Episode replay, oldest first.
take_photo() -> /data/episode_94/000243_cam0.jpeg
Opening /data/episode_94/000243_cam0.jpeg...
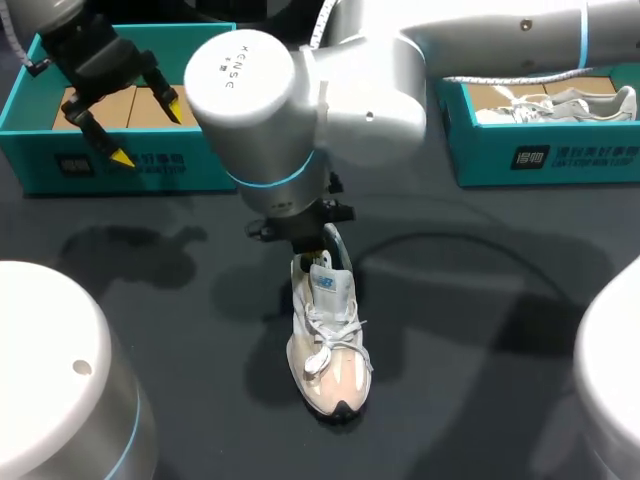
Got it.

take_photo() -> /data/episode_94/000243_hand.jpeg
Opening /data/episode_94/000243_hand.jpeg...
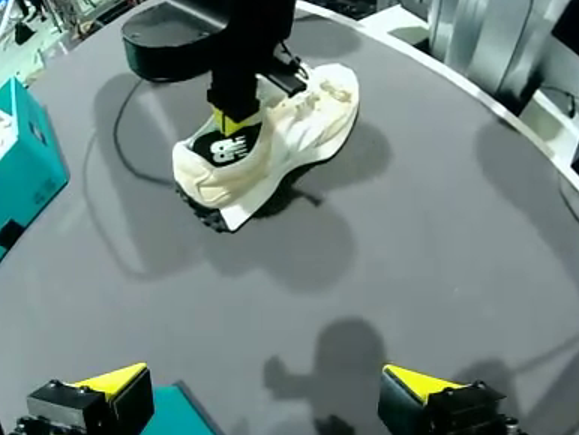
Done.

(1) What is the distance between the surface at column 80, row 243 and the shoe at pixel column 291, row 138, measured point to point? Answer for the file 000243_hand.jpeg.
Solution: approximately 0.341 m
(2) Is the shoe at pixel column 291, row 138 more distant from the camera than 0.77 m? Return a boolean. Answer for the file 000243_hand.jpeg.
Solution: false
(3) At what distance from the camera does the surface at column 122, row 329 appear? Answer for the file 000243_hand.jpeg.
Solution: approximately 0.337 m
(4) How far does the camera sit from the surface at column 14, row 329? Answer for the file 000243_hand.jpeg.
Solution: approximately 0.348 m
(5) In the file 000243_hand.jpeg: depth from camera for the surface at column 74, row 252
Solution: approximately 0.395 m
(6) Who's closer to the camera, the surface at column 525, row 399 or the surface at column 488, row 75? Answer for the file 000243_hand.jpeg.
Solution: the surface at column 525, row 399
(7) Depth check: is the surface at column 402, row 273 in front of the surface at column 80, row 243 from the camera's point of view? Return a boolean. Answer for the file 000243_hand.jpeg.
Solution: true
